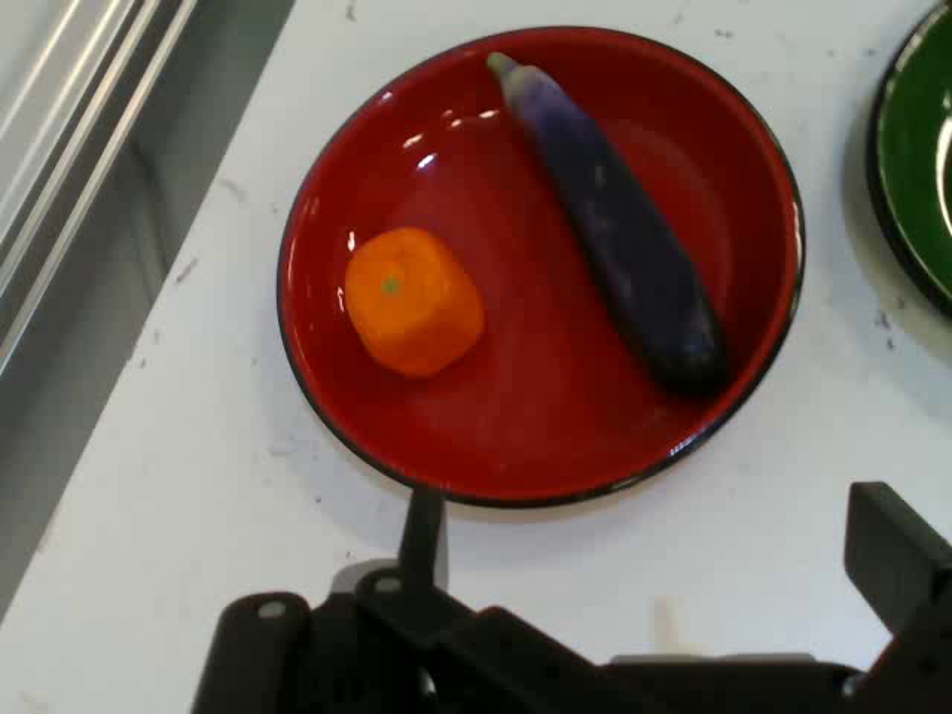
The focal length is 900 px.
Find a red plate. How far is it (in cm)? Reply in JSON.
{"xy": [522, 432], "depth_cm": 42.0}
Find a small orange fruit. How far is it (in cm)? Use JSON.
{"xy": [412, 299], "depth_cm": 40.2}
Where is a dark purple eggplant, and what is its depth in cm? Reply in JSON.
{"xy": [622, 246], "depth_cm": 40.1}
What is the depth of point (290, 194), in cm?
50.3
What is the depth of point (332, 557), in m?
0.420
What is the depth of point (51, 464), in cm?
67.4
